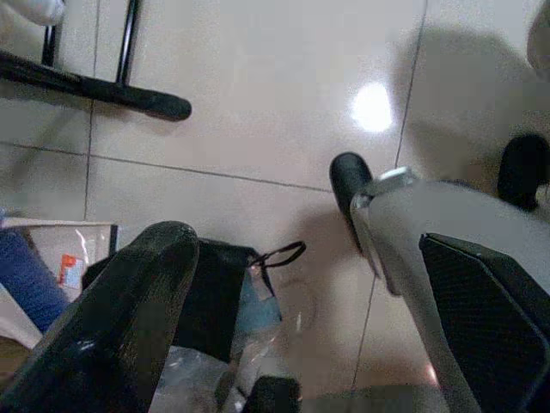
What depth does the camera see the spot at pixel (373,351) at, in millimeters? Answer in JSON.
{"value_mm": 669}
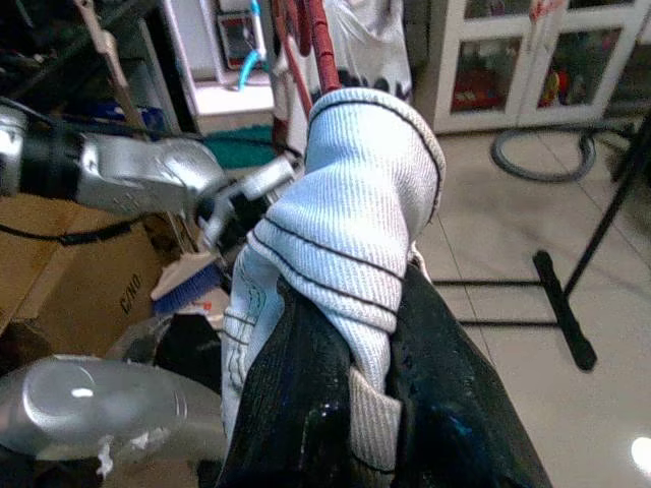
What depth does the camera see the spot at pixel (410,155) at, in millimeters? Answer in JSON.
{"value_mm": 76}
